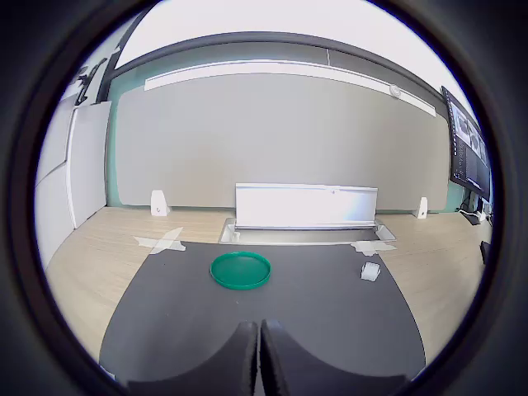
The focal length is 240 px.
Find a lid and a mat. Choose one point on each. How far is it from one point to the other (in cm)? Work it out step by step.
Lid: pixel (240, 271), depth: about 32.4 cm
Mat: pixel (205, 322), depth: about 22.3 cm
Offset across the image: about 5.0 cm
Depth offset = 32.4 - 22.3 = 10.1 cm
Distance = sqrt(offset across the image^2 + depth offset^2) = sqrt(5.0^2 + 10.1^2) = 11.3 cm
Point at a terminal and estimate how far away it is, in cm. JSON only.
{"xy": [371, 271], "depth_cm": 29.0}
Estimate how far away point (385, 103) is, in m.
0.413
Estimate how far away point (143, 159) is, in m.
0.469
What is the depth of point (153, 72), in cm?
44.0
